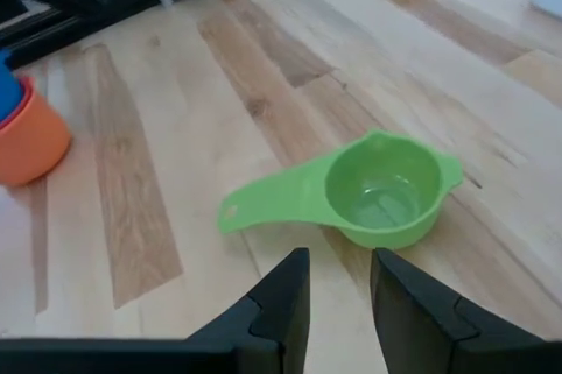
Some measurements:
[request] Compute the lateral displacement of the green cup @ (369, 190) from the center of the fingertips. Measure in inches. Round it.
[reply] My estimate is 1 inch to the right.
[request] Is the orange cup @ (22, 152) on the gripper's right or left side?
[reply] From what I can see, left.
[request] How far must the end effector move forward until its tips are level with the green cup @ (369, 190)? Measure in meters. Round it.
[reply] I'd say 0.12 meters.
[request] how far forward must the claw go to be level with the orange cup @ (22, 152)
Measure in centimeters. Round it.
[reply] Approx. 20 centimeters.
